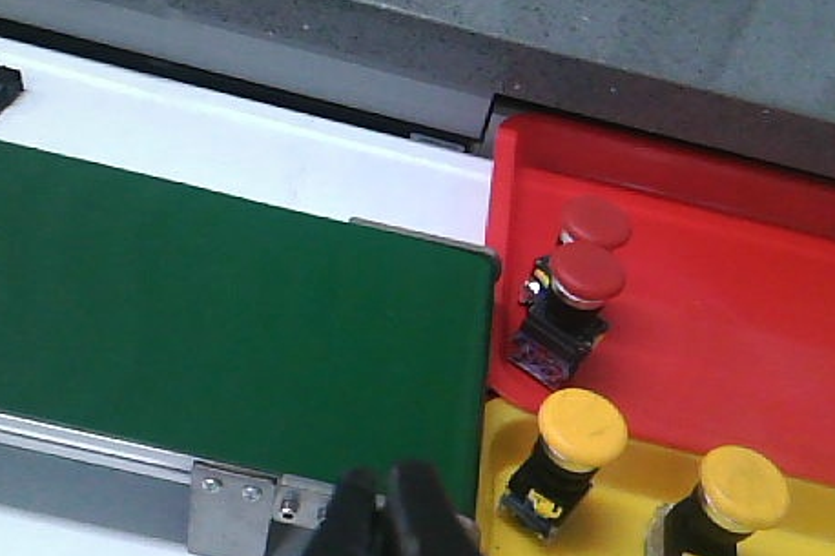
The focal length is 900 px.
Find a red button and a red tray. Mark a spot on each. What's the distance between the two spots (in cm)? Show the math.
Red button: pixel (591, 217), depth ≈ 46.7 cm
Red tray: pixel (790, 318), depth ≈ 55.4 cm
Difference across the image ≈ 15.2 cm
Depth difference = 55.4 - 46.7 = 8.7 cm
Total distance = √(difference across the image² + depth difference²) = √(15.2² + 8.7²) = 17.5 cm
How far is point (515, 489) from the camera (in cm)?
40.5
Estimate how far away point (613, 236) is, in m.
0.461
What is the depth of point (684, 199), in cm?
61.1
